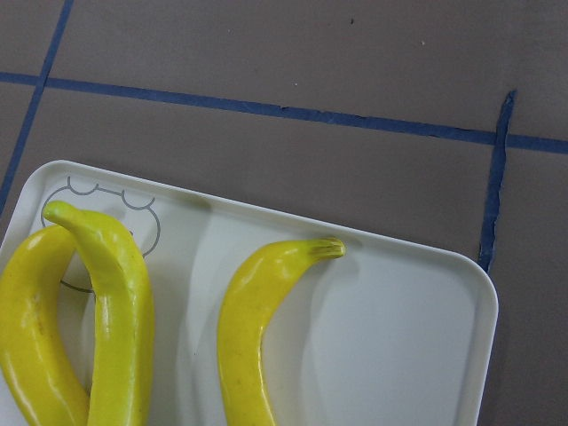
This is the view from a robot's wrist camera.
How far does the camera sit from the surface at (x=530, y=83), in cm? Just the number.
30.4
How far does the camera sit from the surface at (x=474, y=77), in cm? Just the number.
31.3
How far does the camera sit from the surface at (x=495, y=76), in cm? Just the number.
31.0
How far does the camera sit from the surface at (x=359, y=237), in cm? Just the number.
30.0
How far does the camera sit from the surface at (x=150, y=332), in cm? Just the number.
30.4
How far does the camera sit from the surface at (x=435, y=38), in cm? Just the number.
32.5
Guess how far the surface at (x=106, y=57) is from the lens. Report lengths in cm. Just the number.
38.2
